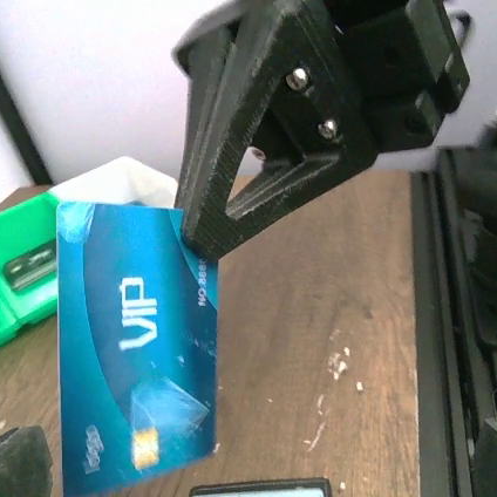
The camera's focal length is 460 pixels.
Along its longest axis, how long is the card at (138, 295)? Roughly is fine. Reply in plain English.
It comes to about 83 millimeters.
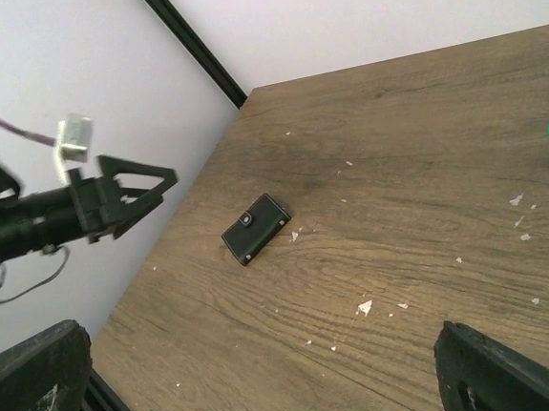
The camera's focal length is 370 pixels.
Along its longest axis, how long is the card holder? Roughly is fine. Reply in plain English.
It comes to about 105 millimeters.
